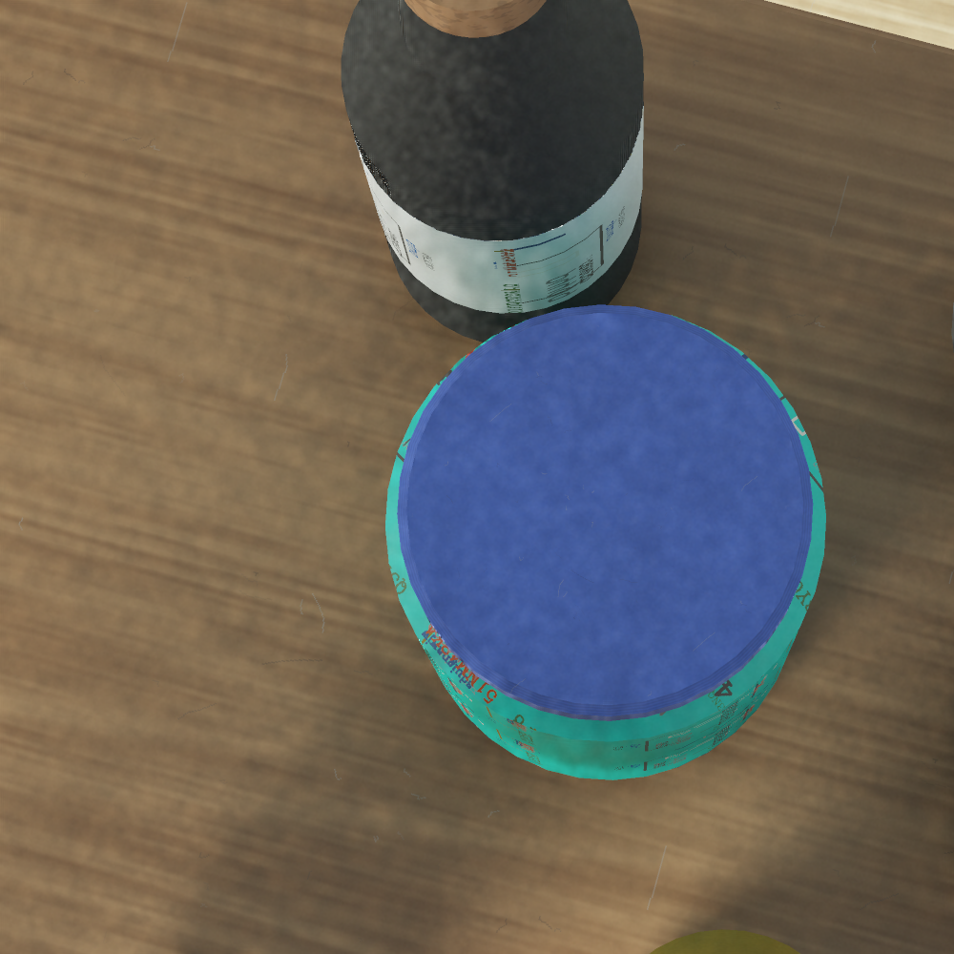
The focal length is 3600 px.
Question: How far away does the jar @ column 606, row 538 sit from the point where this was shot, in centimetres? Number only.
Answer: 69.4

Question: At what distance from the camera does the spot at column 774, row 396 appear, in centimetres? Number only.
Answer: 69.8

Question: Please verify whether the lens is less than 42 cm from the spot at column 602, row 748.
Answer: Nope

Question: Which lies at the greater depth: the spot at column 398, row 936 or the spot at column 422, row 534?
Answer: spot at column 398, row 936

